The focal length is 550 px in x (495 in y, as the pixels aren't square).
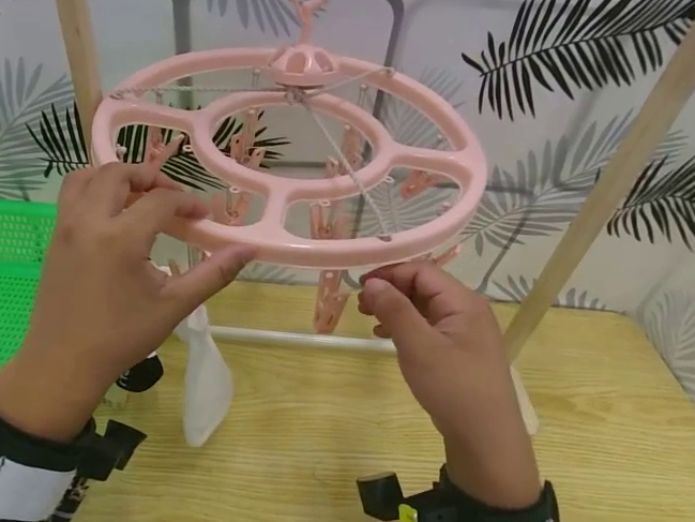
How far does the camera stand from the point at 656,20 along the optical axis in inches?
20.30

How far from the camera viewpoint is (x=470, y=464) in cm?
31.5

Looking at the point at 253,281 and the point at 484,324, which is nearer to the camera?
the point at 484,324

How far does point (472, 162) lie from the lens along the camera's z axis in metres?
0.42

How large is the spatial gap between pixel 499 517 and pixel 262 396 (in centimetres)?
31.0

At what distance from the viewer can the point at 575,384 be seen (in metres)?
0.66

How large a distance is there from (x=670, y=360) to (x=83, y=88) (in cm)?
71.7

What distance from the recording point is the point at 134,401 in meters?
0.53

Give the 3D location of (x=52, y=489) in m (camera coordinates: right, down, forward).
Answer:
(-0.142, 0.122, 0.246)

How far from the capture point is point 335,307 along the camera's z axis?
0.39 metres

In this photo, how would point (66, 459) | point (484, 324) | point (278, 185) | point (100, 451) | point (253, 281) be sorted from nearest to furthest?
point (66, 459) → point (100, 451) → point (484, 324) → point (278, 185) → point (253, 281)

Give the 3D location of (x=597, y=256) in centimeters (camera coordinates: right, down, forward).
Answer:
(31.2, -0.5, 74.7)

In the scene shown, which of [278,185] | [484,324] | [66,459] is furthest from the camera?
[278,185]

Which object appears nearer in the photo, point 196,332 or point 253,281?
point 196,332

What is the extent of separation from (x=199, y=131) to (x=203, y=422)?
10.05 inches

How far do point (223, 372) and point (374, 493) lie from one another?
0.17m

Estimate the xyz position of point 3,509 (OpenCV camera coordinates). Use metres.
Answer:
(-0.160, 0.128, 0.234)

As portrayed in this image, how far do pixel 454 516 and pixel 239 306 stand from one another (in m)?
0.44

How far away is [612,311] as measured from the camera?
0.79 m

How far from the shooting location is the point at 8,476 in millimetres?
234

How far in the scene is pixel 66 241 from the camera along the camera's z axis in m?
0.27

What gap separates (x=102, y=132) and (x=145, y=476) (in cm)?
33.0
